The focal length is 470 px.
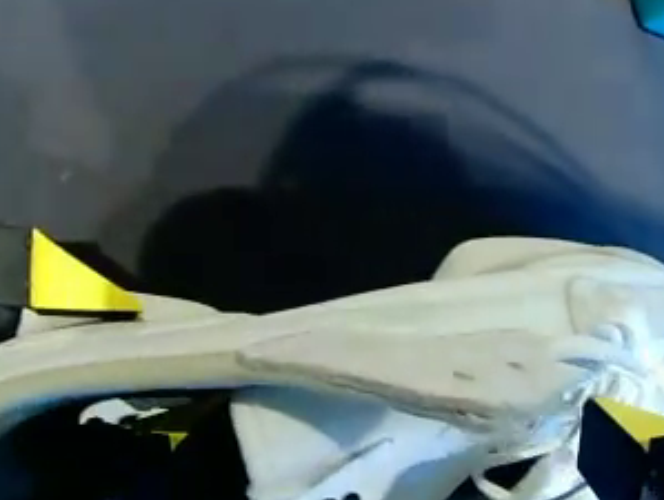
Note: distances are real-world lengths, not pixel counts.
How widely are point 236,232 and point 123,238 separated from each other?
4.2 centimetres

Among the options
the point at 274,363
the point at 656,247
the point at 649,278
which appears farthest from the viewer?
the point at 656,247

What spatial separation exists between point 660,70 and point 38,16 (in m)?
0.357

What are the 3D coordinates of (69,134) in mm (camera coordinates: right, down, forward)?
(-100, -41, 153)

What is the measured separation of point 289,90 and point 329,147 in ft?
0.092

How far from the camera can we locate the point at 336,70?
0.593 ft

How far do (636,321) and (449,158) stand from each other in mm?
103

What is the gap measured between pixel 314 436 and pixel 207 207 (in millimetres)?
107

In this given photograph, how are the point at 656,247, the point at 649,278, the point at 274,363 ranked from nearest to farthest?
the point at 274,363 → the point at 649,278 → the point at 656,247

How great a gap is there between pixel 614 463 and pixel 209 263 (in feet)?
0.458

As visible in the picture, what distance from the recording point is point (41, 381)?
0.250 ft

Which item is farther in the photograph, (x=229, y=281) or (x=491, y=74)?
(x=491, y=74)

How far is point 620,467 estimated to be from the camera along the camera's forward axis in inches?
3.02

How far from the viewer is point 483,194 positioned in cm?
19.5

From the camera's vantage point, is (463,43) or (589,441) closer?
(589,441)

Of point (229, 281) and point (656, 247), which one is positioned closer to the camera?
point (229, 281)

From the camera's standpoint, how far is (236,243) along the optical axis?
16.8cm

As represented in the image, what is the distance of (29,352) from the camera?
0.271 feet

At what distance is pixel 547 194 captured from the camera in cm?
20.5

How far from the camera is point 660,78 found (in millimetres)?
239

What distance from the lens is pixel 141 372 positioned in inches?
3.07

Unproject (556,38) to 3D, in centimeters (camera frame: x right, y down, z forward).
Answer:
(11.8, -11.6, 21.4)

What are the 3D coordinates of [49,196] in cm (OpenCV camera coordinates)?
(-10.5, -1.8, 15.0)
